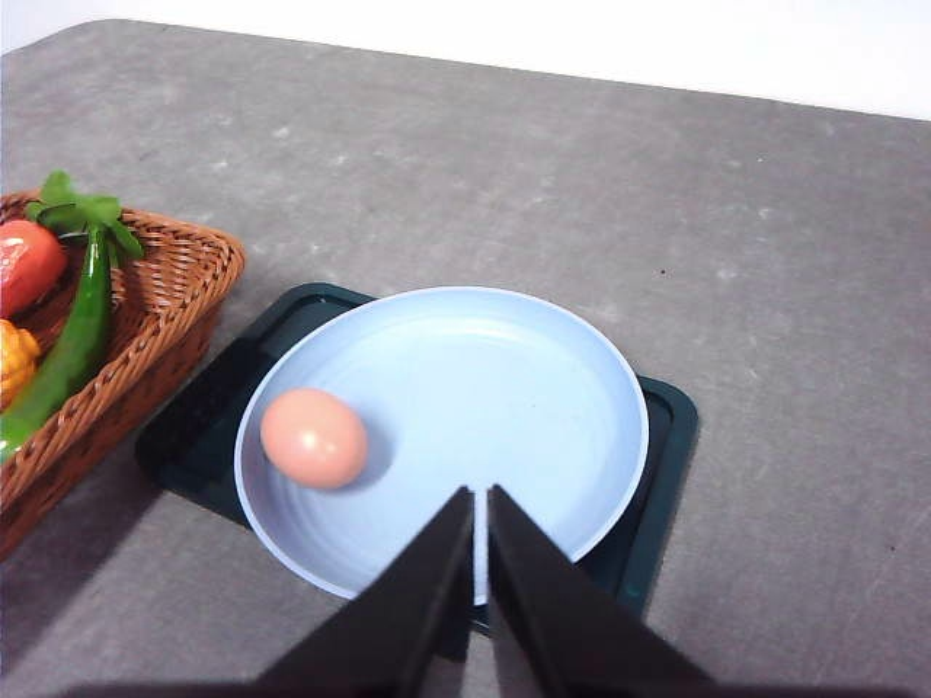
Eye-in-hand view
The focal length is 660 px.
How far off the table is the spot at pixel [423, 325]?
0.7 inches
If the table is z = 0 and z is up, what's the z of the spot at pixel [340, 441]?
1.7 inches
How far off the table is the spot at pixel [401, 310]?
1.0 inches
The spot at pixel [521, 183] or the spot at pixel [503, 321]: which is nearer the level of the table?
the spot at pixel [521, 183]
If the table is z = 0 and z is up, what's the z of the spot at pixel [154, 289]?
1.0 inches
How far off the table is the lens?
11.2 inches
